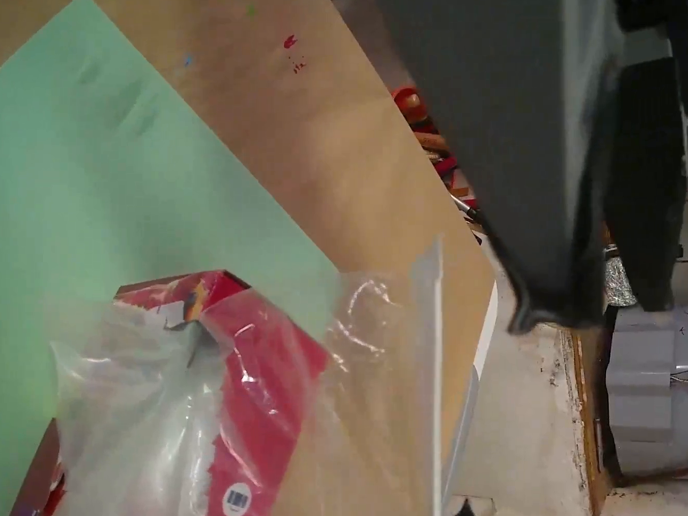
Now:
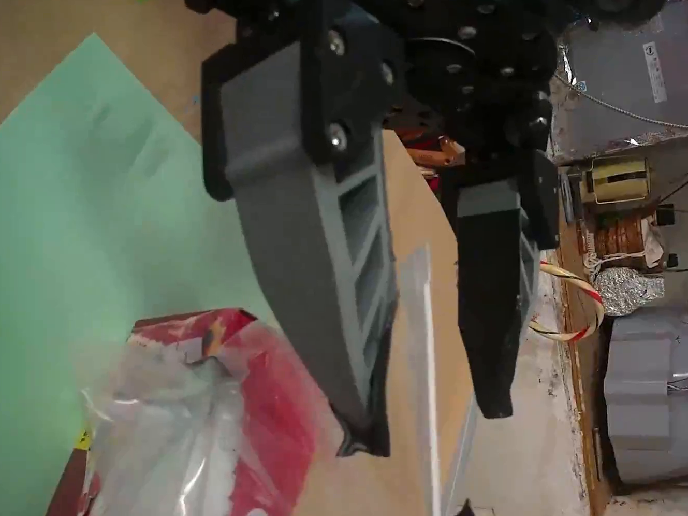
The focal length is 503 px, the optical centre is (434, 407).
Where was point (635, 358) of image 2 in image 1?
[638, 349]
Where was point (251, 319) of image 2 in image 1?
[237, 283]
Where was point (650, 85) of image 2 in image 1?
hidden
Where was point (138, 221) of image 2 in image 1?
[124, 183]
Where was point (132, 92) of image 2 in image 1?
[122, 51]
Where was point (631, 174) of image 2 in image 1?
hidden
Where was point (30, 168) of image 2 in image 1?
[14, 126]
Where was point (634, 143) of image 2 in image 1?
hidden
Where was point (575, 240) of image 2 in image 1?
hidden
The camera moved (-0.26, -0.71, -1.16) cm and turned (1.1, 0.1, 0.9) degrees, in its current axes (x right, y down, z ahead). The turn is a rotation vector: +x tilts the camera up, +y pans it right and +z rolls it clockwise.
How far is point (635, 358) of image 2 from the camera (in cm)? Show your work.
Same point in image 1: (638, 349)
Lens distortion: small
Without the rotation = (638, 349) rotated by (-1.1, -0.1, -0.9) degrees = (636, 356)
Disparity in y = 356 - 358 = -2 px, too small to triangulate
Estimated depth ~ 151.1 cm
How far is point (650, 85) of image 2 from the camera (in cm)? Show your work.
Same point in image 1: hidden, so can't triangulate
Estimated depth ~ 119.7 cm
